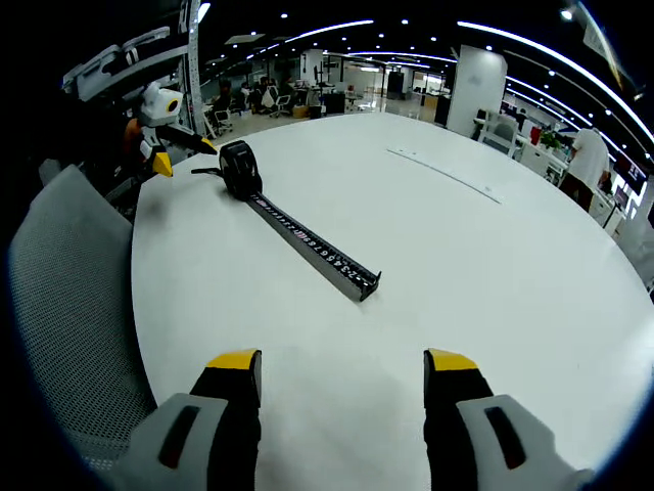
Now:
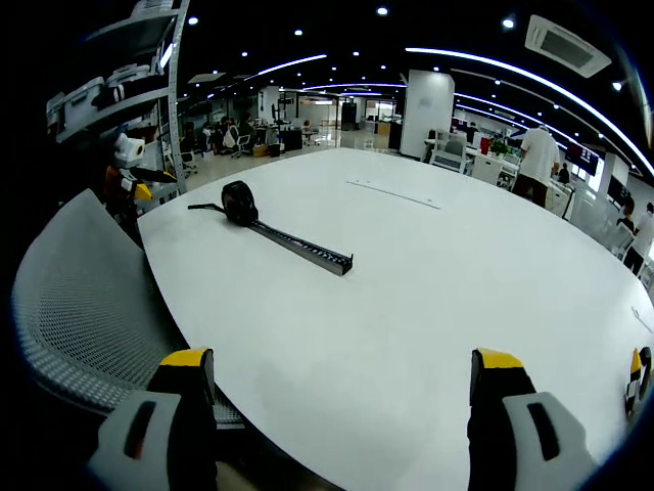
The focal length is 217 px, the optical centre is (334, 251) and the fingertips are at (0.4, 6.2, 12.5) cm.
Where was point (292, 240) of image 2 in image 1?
[296, 230]
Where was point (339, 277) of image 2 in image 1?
[356, 305]
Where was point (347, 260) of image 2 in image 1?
[372, 279]
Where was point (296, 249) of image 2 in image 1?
[300, 245]
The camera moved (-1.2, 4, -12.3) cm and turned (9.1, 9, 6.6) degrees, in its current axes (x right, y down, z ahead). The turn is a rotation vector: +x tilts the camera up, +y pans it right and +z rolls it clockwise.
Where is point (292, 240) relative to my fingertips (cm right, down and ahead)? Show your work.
Match in image 1: (296, 230)
Lens distortion: small
Corrected for the turn = (296, 230) rotated by (-9.1, -9, -6.6) degrees = (259, 271)
Shift in x = 259 − 292 = -33 px
Pixels from centre = 259 − 334 = -75 px
Depth = (focal length × move right − pixels from centre × move ahead) ÷ shift = (217 × (-1.2) − (-75) × (-12.3)) ÷ (-33) = (-260.4 − 922.5) ÷ (-33) = -1182.9 ÷ (-33) = 35.8 cm
Right of the camera = (x − centre x) × depth ÷ focal length = (292 − 334) × 35.8 ÷ 217 = -6.9 cm
Down from the camera = (y − centre y) × depth ÷ focal length = (240 − 251) × 35.8 ÷ 217 = -1.8 cm
Offset = (right, down, depth) − fingertips = (-6.9, -1.8, 35.8) − (0.4, 6.2, 12.5) = (-7.3, -8.0, 23.3) cm
Is that point where the fingertips would close? no
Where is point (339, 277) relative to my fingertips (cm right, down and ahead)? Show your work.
Match in image 1: (356, 305)
Lens distortion: small
Corrected for the turn = (356, 305) rotated by (-9.1, -9, -6.6) degrees = (330, 342)
Shift in y = 342 − 277 = 65 px
Pixels from centre = 342 − 251 = 91 px
Depth = (focal length × move down − pixels from centre × move ahead) ÷ shift = (217 × 4 − 91 × (-12.3)) ÷ 65 = (868 − (-1119.3)) ÷ 65 = 1987.3 ÷ 65 = 30.6 cm
Right of the camera = (x − centre x) × depth ÷ focal length = (339 − 334) × 30.6 ÷ 217 = 0.7 cm
Down from the camera = (y − centre y) × depth ÷ focal length = (277 − 251) × 30.6 ÷ 217 = 3.7 cm
Offset = (right, down, depth) − fingertips = (0.7, 3.7, 30.6) − (0.4, 6.2, 12.5) = (0.3, -2.5, 18.1) cm
Is that point where the fingertips would close? no
